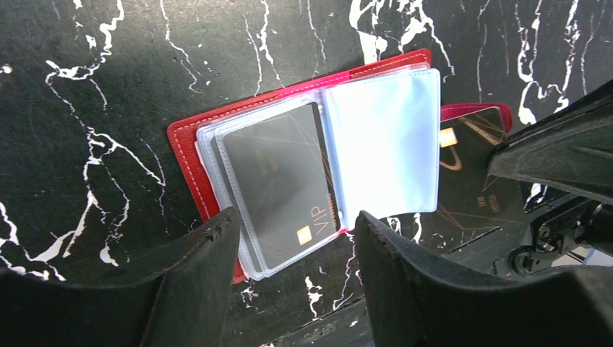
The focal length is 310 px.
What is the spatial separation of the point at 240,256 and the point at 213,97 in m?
0.09

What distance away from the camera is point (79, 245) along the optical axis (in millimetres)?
153

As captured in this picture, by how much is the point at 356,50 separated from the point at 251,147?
82 mm

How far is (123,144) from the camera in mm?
145

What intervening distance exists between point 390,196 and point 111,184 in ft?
0.53

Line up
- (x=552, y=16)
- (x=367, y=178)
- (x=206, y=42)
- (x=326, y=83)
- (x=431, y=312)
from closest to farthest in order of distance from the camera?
1. (x=431, y=312)
2. (x=206, y=42)
3. (x=326, y=83)
4. (x=367, y=178)
5. (x=552, y=16)

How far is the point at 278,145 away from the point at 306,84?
0.124 ft

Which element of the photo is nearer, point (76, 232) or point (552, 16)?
point (76, 232)

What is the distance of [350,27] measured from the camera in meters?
0.17

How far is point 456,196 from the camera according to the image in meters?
0.19

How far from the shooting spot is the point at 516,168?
0.538ft

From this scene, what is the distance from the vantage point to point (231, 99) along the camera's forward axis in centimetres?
15.8

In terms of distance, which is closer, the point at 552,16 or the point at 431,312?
the point at 431,312

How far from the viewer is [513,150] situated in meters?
0.16

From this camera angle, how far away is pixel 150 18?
13.2cm

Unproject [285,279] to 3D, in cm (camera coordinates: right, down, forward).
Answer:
(-1.1, 7.0, 21.4)

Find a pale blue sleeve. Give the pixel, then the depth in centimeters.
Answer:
(383, 144), 19.1 centimeters

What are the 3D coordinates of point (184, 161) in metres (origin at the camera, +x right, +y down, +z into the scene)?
(-0.057, -0.007, 0.154)
